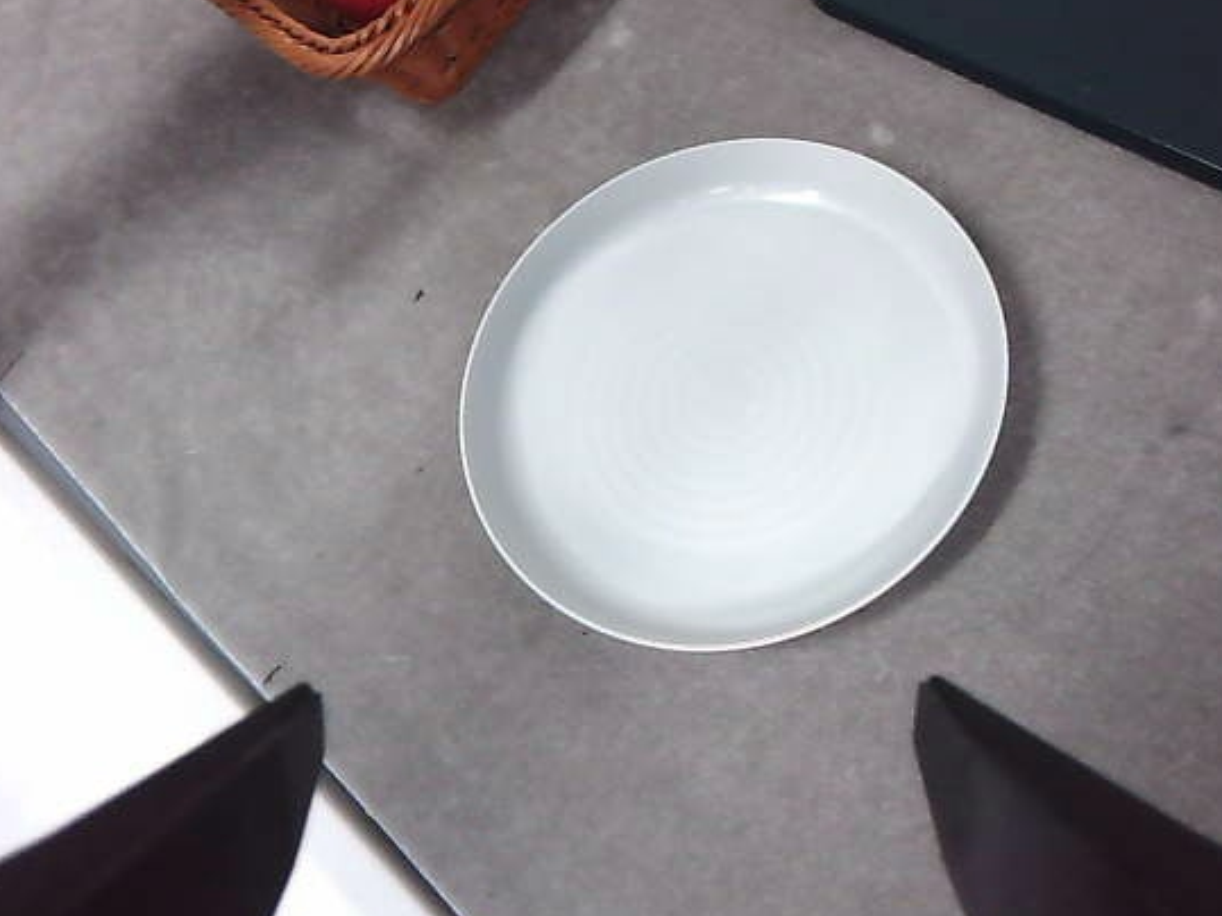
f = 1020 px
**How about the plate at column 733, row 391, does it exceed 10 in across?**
no

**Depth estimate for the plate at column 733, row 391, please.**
14.0 in

